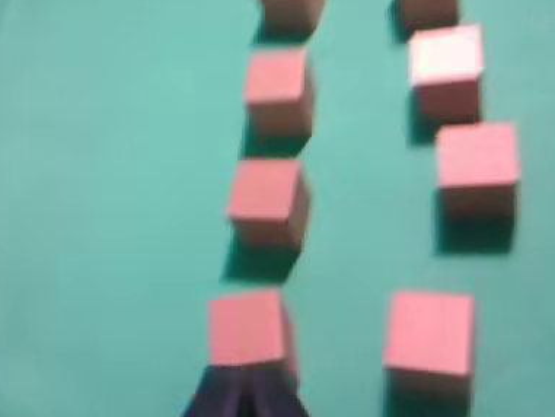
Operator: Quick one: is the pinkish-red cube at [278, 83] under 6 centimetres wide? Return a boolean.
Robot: true
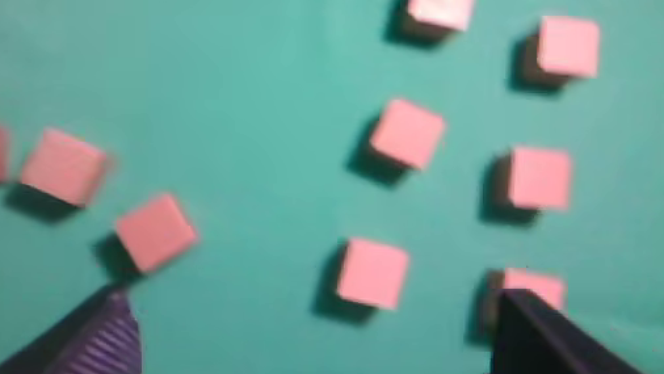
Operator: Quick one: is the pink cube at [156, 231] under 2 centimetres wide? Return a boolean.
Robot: false
